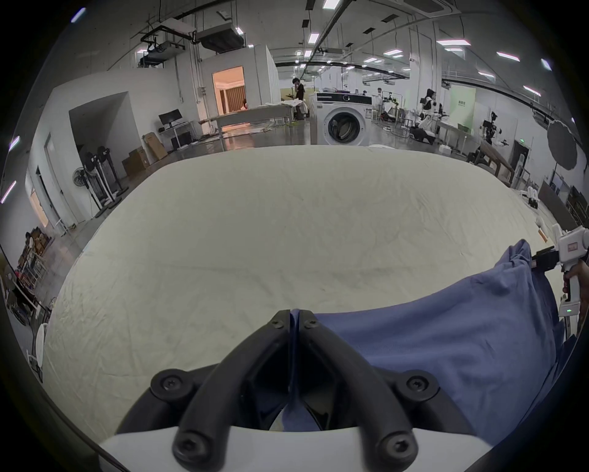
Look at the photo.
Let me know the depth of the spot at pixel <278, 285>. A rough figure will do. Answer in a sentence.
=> The camera is 21 cm from the spot at pixel <278, 285>.
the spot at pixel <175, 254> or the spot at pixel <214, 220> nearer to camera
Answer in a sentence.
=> The nearer one is the spot at pixel <175, 254>.
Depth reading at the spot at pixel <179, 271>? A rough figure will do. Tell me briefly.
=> 23 cm from the camera.
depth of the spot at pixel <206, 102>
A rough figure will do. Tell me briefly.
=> 452 cm from the camera.
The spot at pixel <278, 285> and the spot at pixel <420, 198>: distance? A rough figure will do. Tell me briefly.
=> Straight line: 37 cm.
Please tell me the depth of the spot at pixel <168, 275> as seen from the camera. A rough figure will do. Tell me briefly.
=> Around 22 cm.
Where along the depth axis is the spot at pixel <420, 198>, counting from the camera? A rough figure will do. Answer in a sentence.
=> It's 33 cm away.
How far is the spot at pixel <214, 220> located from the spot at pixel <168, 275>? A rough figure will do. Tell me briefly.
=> 14 cm or so.
